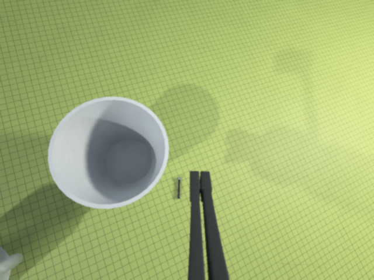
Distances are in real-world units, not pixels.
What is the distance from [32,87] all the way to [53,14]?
0.401 ft

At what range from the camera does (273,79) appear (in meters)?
0.303

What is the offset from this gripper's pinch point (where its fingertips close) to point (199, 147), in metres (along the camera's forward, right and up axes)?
(0.094, 0.006, 0.023)

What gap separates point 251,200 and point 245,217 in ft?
0.083

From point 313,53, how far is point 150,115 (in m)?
0.360

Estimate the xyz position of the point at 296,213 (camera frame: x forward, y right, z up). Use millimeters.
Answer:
(255, 162, -109)

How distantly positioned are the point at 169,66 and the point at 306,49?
0.887 ft

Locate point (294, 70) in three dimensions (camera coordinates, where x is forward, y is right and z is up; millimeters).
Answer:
(316, 197, 127)

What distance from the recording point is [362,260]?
0.840ft

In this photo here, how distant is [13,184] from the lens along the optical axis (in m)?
0.204

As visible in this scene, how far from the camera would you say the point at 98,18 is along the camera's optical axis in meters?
0.272

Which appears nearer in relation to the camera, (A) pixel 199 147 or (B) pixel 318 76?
(A) pixel 199 147

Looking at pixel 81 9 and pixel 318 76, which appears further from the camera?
pixel 318 76

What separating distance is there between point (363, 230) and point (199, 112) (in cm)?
31.5

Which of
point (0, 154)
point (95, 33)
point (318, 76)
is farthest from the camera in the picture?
point (318, 76)

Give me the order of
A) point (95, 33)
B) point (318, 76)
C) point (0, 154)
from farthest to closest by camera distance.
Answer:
1. point (318, 76)
2. point (95, 33)
3. point (0, 154)

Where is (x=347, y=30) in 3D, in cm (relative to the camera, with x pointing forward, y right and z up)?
(36.5, 34.0, 23.2)

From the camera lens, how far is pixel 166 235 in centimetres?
21.9

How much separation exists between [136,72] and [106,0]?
139mm

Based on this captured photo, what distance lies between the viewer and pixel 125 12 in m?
0.283

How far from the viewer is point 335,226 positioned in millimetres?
261

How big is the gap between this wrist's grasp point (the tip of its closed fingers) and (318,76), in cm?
32.7

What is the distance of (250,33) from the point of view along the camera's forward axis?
31.8cm

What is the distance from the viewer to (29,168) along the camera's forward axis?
210 mm

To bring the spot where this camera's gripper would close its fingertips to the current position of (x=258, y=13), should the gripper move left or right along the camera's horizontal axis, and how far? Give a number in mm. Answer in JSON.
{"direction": "right", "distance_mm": 128}

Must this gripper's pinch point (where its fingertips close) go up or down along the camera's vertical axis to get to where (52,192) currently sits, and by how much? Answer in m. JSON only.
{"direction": "down", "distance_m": 0.029}
